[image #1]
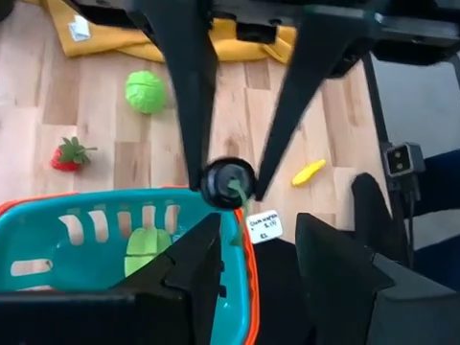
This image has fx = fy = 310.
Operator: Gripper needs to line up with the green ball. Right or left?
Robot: left
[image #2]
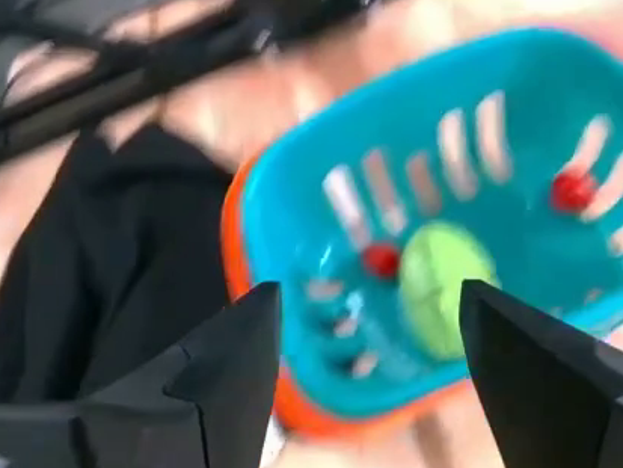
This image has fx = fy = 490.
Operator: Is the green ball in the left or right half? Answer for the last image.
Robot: right
